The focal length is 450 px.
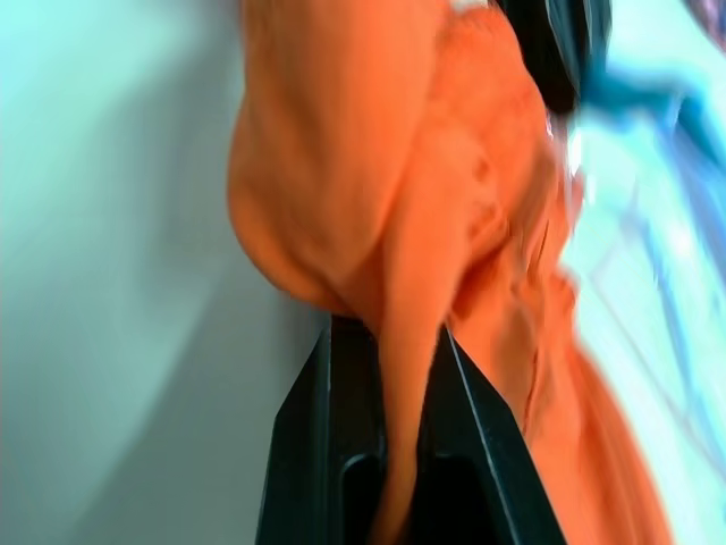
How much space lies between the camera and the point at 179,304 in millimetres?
121

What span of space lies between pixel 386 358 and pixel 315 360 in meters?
0.010

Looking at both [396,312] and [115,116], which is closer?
[396,312]

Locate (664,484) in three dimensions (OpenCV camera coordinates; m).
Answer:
(0.127, 0.086, 0.181)

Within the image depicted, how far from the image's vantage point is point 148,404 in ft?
0.356

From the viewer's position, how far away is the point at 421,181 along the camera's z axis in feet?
0.219

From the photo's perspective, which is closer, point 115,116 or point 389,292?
point 389,292

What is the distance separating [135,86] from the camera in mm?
144

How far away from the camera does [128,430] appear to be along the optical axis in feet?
0.343

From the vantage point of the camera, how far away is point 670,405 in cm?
20.6

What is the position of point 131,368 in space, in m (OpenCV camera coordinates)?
(-0.056, 0.023, 0.111)

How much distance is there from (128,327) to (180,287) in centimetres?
1.7

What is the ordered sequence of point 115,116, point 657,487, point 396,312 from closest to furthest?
point 396,312, point 115,116, point 657,487

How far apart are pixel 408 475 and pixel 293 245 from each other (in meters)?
0.036

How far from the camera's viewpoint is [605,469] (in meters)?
0.150

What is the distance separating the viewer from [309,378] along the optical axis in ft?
0.209

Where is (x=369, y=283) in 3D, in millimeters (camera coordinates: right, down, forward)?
(2, 1, 64)

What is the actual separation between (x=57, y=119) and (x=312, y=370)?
0.120m

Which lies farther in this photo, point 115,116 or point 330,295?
point 115,116

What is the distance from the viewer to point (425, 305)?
0.062 meters

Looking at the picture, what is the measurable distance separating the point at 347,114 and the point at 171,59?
0.123 meters

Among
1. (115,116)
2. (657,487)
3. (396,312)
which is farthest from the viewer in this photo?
(657,487)

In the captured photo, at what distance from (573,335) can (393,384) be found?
0.127 meters
